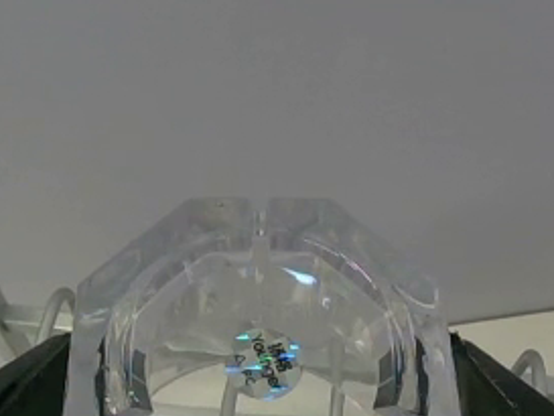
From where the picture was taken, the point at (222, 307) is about 138 mm away.
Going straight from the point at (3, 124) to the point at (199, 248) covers 186 mm.
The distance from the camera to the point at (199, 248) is 135 mm.
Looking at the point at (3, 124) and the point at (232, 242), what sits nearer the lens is the point at (232, 242).
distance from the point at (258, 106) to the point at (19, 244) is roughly 130 mm
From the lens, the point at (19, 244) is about 357 mm away.
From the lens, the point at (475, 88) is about 320 mm away.
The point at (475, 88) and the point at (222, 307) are 212 mm apart.
